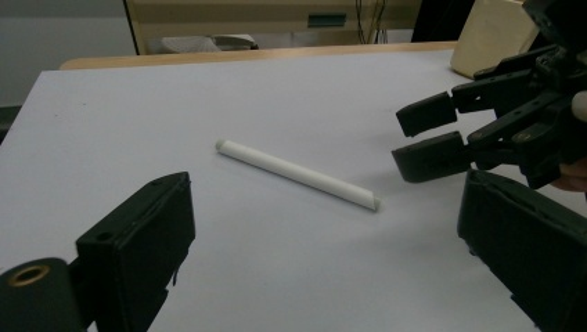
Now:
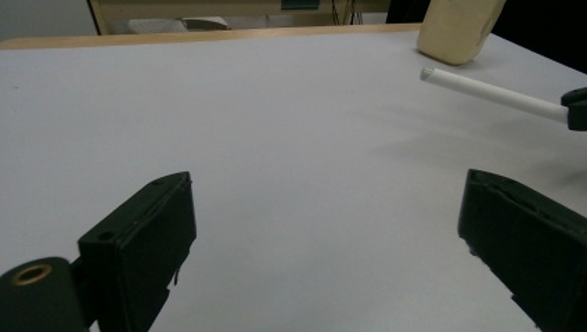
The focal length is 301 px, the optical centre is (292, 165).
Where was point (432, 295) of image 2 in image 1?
[483, 315]
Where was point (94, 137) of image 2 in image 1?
[152, 151]
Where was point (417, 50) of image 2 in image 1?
[451, 69]
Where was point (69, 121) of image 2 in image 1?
[129, 135]
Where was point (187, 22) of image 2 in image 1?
[216, 39]
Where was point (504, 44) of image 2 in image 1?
hidden
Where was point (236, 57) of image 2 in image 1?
[275, 76]
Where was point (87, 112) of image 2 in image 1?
[144, 128]
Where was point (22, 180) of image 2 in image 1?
[93, 189]
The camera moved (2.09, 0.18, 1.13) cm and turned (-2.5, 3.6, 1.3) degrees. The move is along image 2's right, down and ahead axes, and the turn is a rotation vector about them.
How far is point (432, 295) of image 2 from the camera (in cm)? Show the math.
Same point in image 1: (483, 315)
Lens distortion: small
With the camera's turn undone = (483, 315) rotated by (2.5, -3.6, -1.3) degrees = (457, 290)
Disparity in x = 457 − 432 = 25 px
Pixels from centre = 457 − 292 = 165 px
Depth = (focal length × move right − pixels from centre × move ahead) ÷ disparity = (301 × 2.09 − 165 × 1.13) ÷ 25 = (629.09 − 186.45) ÷ 25 = 442.64 ÷ 25 = 17.7 cm
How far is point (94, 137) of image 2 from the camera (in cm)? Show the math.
Same point in image 1: (152, 151)
Lens distortion: small
With the camera's turn undone = (152, 151) rotated by (2.5, -3.6, -1.3) degrees = (127, 141)
Disparity in x = 127 − 94 = 33 px
Pixels from centre = 127 − 292 = -165 px
Depth = (focal length × move right − pixels from centre × move ahead) ÷ disparity = (301 × 2.09 − (-165) × 1.13) ÷ 33 = (629.09 − (-186.45)) ÷ 33 = 815.54 ÷ 33 = 24.7 cm
